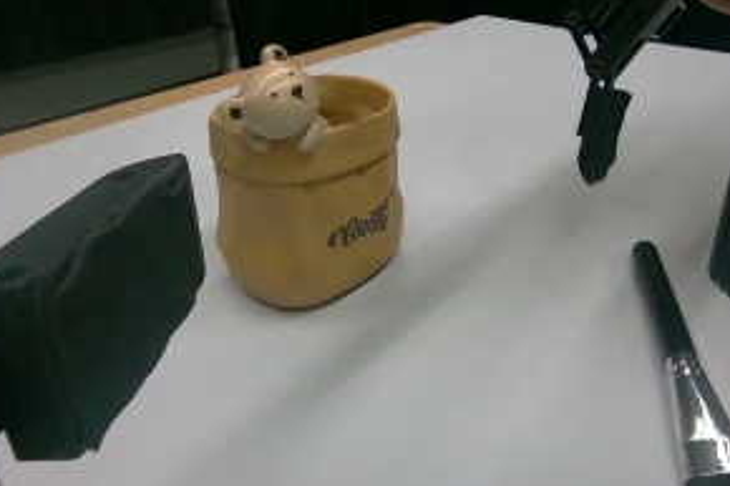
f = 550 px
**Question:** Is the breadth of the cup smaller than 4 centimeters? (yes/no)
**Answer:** No

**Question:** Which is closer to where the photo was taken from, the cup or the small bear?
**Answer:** The small bear

